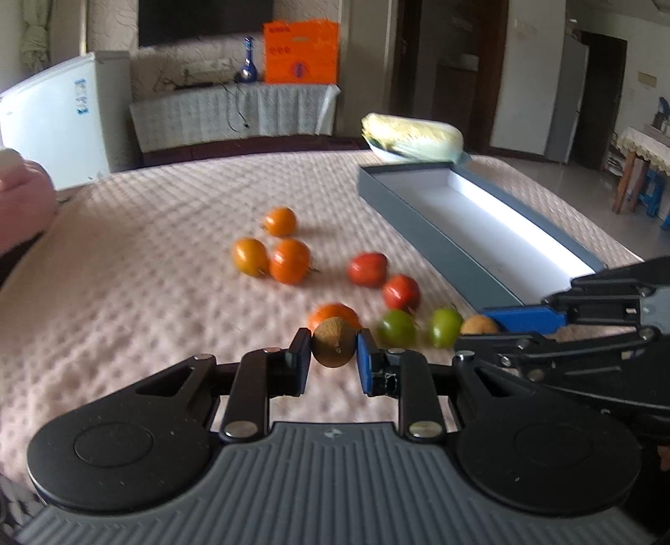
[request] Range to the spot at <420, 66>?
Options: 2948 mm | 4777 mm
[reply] 2948 mm
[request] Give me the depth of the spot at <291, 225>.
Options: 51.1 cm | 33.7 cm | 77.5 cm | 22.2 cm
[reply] 33.7 cm
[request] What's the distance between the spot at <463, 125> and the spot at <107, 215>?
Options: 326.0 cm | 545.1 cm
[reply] 326.0 cm
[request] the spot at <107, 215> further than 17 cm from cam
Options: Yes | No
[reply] Yes
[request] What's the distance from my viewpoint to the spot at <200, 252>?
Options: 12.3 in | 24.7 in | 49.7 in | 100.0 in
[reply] 12.3 in
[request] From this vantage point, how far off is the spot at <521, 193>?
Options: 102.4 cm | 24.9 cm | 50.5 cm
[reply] 50.5 cm
